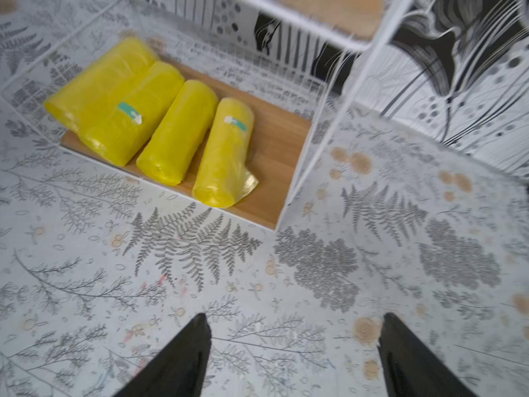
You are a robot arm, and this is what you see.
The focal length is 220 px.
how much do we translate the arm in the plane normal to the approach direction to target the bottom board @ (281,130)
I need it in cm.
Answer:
Left by 2.4 centimeters, up by 2.0 centimeters
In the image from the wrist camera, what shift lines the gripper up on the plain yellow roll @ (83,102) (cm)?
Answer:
Left by 24.4 centimeters, up by 6.6 centimeters
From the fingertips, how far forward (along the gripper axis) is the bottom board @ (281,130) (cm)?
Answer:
Approx. 30.0 centimeters
